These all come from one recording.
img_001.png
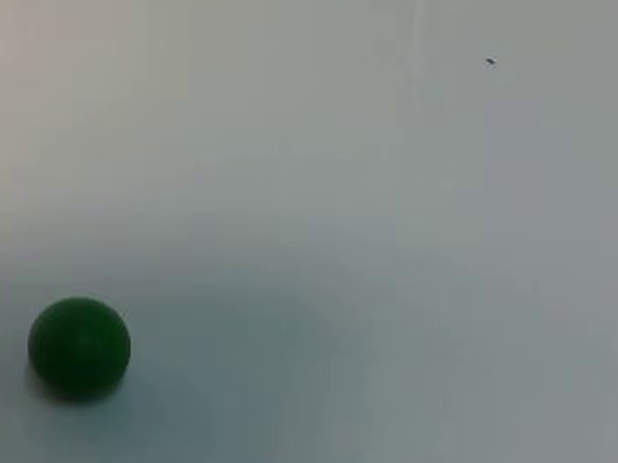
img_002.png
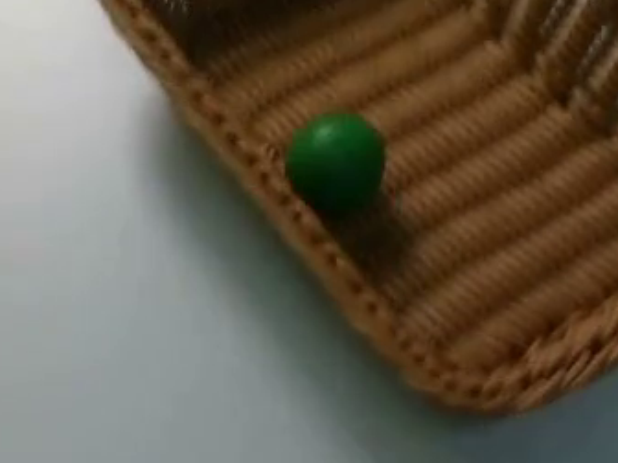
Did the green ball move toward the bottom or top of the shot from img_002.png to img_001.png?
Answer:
Bottom.
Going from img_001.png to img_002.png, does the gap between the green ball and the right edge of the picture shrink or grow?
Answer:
Shrink.
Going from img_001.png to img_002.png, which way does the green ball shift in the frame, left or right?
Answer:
Right.
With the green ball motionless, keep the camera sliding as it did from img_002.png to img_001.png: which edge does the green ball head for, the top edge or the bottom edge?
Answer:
The bottom edge.
